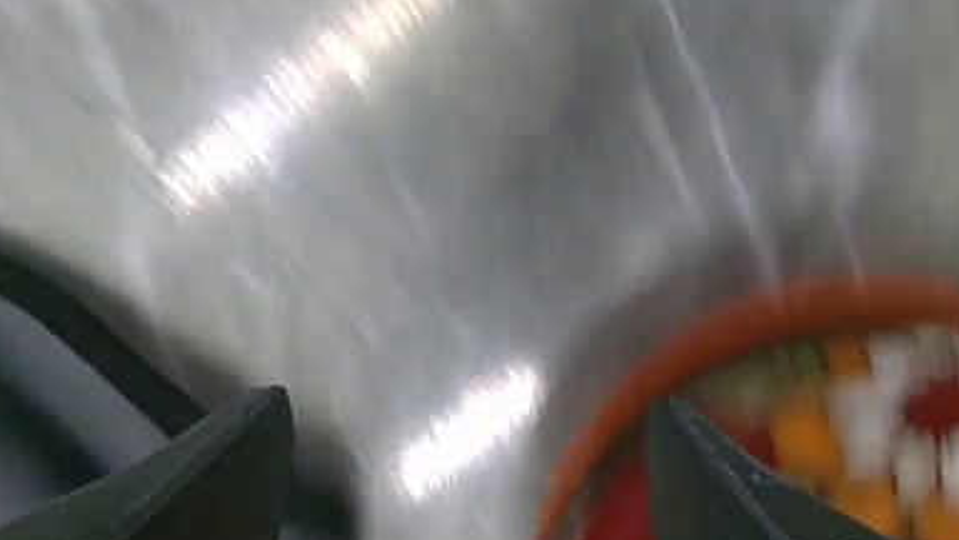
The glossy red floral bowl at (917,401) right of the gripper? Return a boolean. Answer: True
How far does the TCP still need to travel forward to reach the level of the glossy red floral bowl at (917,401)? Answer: Something like 3.3 centimeters.
